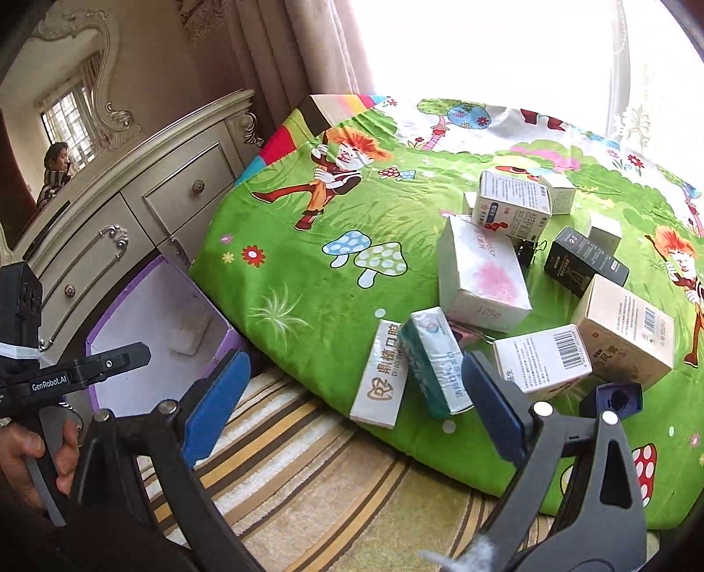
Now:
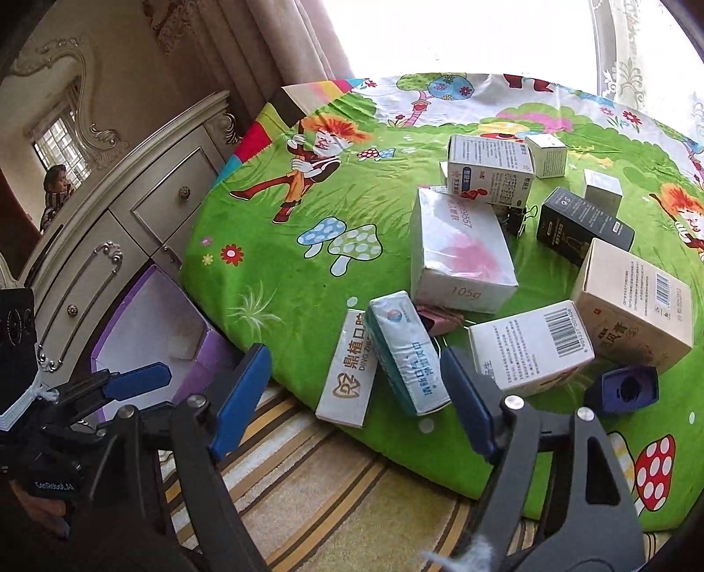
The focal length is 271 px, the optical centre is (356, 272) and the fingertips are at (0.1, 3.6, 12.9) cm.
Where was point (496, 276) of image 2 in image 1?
[514, 301]
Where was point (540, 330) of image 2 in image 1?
[550, 347]
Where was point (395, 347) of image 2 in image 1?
[433, 355]
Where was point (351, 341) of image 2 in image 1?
[384, 349]
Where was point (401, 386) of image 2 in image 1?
[436, 390]
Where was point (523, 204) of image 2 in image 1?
[536, 239]
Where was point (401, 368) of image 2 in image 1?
[437, 373]
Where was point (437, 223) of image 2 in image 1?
[467, 250]
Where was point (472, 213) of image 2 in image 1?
[495, 243]
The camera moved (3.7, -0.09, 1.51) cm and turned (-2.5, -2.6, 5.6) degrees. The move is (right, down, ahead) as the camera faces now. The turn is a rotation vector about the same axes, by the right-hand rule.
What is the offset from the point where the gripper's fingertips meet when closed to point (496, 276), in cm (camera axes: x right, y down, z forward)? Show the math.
Same point in image 1: (514, 301)
Lens distortion: too large to triangulate
Estimated depth ≈ 15.0 cm
Right of the camera ≈ 8.5 cm
Down from the camera ≈ 0.2 cm
Offset = (right, down, depth) − fingertips = (8.5, 0.2, 15.0) − (0.1, 3.6, 12.9) = (8.4, -3.4, 2.1) cm
If I closed now, would that point be between the fingertips? no
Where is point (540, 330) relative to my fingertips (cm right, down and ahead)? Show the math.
Same point in image 1: (550, 347)
Lens distortion: too large to triangulate
Estimated depth ≈ 11.6 cm
Right of the camera ≈ 9.7 cm
Down from the camera ≈ 3.0 cm
Offset = (right, down, depth) − fingertips = (9.7, 3.0, 11.6) − (0.1, 3.6, 12.9) = (9.6, -0.6, -1.3) cm
If I closed now, would that point be between the fingertips? no
